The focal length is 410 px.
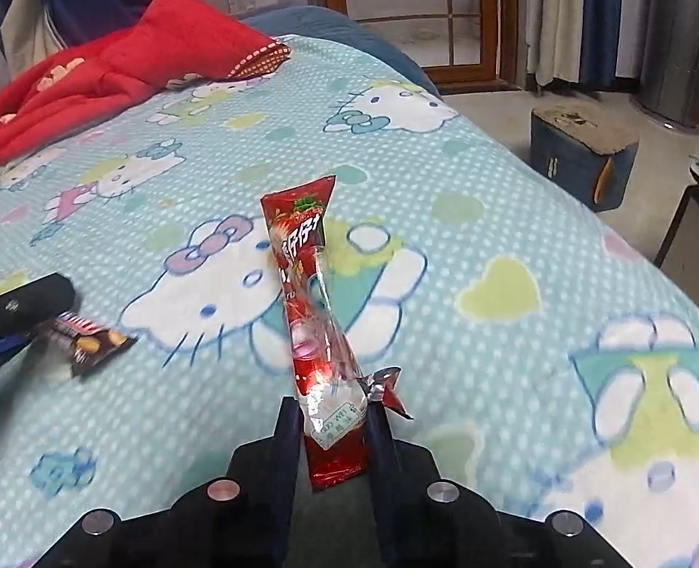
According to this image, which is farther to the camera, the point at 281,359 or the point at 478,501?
the point at 281,359

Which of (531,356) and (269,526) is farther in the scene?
(531,356)

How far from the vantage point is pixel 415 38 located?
5.453 ft

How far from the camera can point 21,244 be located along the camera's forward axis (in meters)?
0.229

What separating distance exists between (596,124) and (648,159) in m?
0.572

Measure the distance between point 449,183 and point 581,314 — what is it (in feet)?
0.324

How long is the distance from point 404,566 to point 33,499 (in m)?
0.138

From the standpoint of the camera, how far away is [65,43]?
0.838m

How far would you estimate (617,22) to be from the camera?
1325 millimetres

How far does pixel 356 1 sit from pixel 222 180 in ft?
5.599

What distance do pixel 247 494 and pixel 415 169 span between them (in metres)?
0.189

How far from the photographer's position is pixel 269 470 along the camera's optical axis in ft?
0.271

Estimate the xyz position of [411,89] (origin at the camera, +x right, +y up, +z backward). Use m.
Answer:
(0.051, 0.158, -0.306)

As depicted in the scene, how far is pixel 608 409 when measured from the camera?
4.41 inches

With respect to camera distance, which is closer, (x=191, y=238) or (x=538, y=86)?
(x=191, y=238)

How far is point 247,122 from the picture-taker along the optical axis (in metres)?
0.297

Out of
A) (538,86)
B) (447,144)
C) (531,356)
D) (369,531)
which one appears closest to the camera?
(369,531)

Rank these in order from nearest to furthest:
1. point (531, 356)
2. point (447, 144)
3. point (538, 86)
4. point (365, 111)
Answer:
point (531, 356) → point (447, 144) → point (365, 111) → point (538, 86)

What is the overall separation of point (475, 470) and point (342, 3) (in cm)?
179.3

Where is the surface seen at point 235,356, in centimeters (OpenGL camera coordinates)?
(-4.2, -2.7, -14.7)

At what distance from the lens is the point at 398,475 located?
8.3 cm

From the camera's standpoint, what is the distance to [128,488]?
0.111 m

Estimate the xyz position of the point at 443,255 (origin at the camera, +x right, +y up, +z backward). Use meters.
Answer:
(0.040, 0.012, -0.172)
